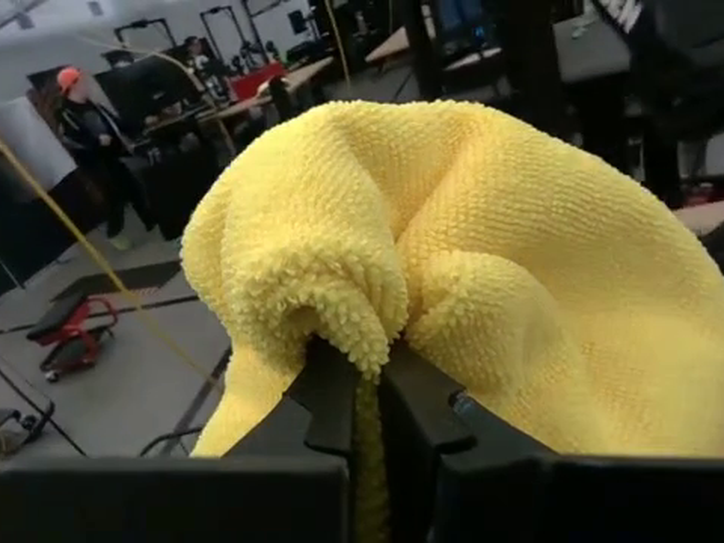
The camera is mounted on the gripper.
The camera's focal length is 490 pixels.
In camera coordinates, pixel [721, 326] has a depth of 0.13 m.
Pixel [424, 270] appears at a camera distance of 0.11 m.
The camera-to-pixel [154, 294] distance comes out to 3.61 m.
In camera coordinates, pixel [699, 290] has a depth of 0.12 m.
